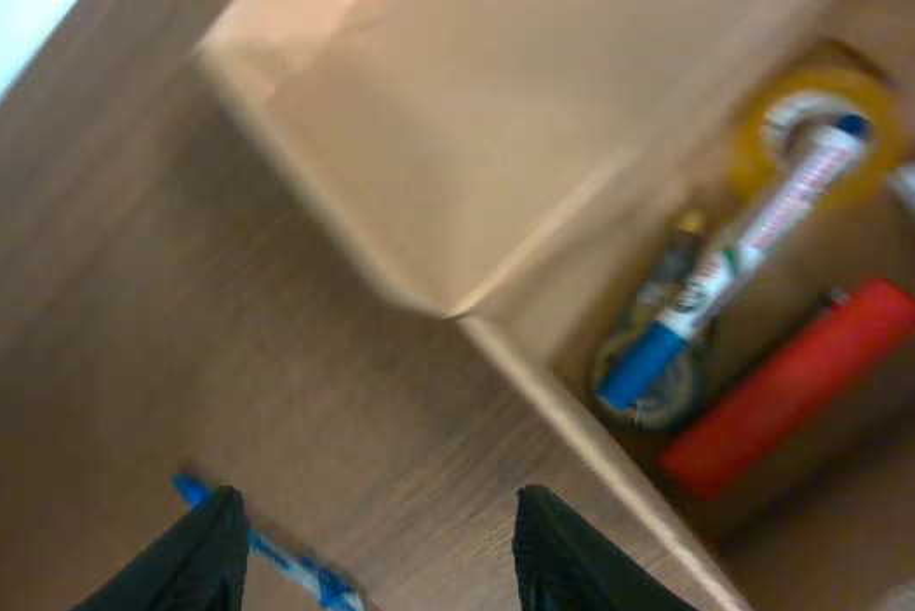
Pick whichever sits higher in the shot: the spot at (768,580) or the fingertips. the fingertips
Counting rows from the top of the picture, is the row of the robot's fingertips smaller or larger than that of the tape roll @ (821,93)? larger
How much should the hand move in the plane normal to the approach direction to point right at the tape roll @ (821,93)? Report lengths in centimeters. 17.4 right, then 5.4 up
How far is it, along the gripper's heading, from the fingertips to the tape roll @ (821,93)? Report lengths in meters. 0.169
